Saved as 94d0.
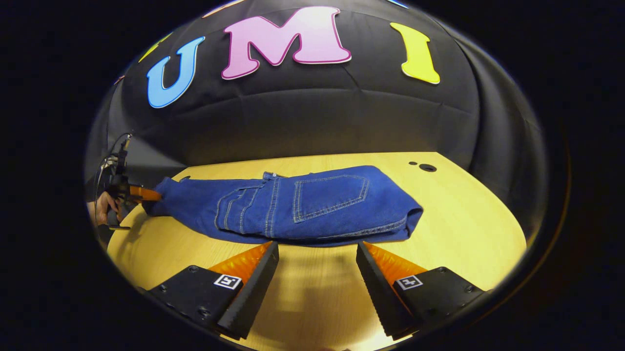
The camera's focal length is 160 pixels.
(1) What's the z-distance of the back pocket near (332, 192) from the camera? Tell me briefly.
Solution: That's 26.9 cm.
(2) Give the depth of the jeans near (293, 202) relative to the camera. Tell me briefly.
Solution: Close to 26.2 cm.
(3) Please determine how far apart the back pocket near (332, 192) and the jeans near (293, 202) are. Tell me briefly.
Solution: My estimate is 7.1 cm.
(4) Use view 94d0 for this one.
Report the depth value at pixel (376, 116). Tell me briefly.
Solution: It's 40.8 cm away.
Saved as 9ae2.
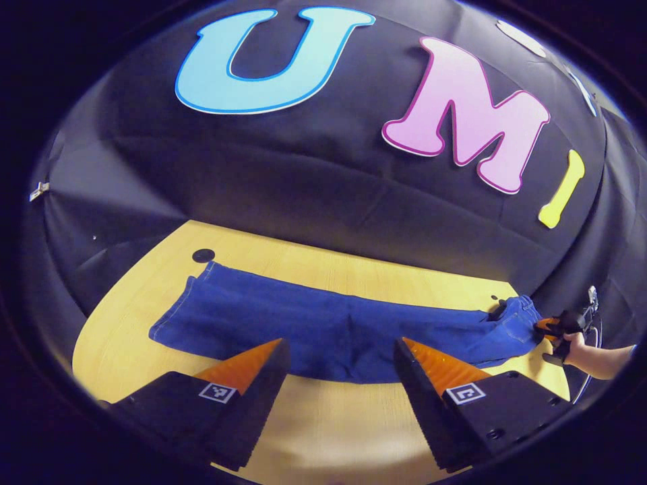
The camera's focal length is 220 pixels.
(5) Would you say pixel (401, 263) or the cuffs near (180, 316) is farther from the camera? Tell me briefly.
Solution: Farther: pixel (401, 263)
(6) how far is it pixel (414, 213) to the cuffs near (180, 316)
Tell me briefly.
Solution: Around 49.2 cm, point to point.
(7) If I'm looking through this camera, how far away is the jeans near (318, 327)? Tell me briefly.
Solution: 34.8 cm or so.
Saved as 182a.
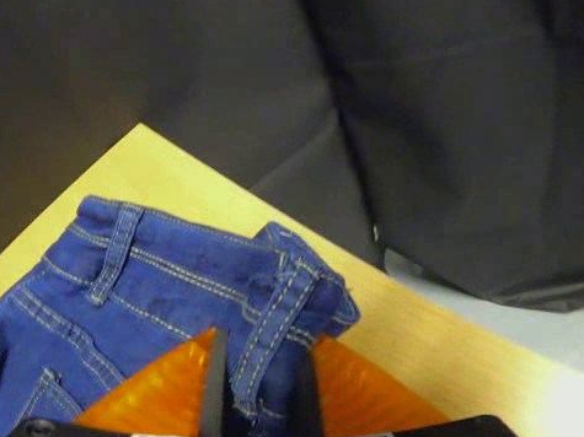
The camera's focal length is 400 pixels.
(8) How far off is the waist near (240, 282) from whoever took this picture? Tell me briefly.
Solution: 15.7 cm from the camera.
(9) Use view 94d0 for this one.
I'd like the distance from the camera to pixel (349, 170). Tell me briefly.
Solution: Looks like 33.5 cm.
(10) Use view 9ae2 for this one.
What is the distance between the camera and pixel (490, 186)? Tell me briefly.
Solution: 31.7 cm or so.
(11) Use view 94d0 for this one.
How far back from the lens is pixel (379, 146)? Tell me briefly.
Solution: Roughly 48.2 cm from the viewpoint.
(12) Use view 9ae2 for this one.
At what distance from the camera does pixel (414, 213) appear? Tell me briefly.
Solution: Roughly 40.0 cm.
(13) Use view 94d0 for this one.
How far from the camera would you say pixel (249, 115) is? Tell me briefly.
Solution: 40.1 cm, roughly.
